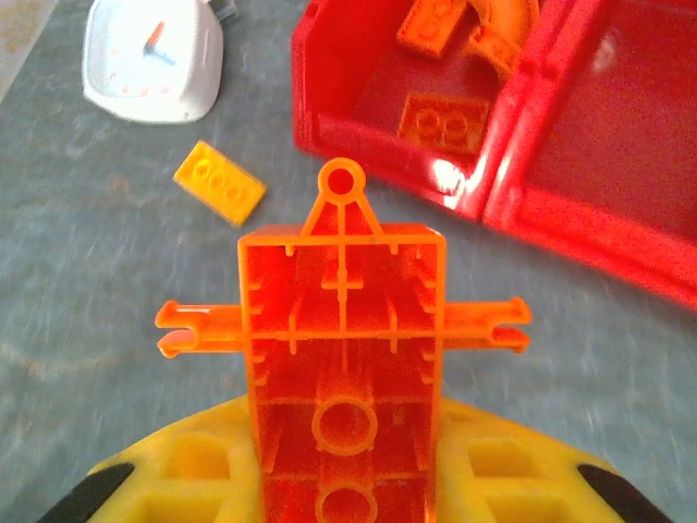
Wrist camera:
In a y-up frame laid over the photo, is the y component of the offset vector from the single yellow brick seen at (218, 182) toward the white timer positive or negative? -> positive
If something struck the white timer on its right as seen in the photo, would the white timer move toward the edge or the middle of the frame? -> the edge
